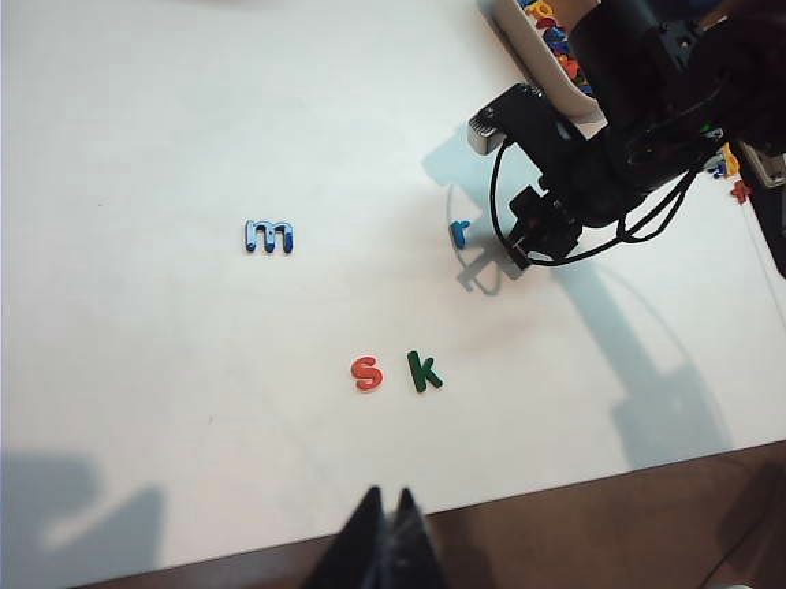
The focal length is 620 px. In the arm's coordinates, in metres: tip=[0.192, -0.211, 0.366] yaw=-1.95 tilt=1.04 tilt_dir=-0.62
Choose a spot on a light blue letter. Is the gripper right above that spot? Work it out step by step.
Light blue letter: pixel (458, 234)
Where the gripper would land: (213, 568)
Error right in the image: about 0.150 m
Error up in the image: about 0.262 m
Image right, in the arm's axes = (cos(yaw), sin(yaw)) = (cos(-1.95), sin(-1.95)) = (-0.370, -0.929)
Image up, in the arm's axes = (-sin(yaw), cos(yaw)) = (0.929, -0.370)
Move = error right * image right + error up * image up = 0.150 * (-0.370, -0.929) + 0.262 * (0.929, -0.370) = (0.188, -0.236) m
New position = tip + move = (0.192, -0.211) + (0.188, -0.236) = (0.380, -0.447) m
Distance to move = sqrt(0.188^2 + (-0.236)^2) = 0.302 m
Lined up (within 0.02 m)? 0.302 >= 0.02, so no
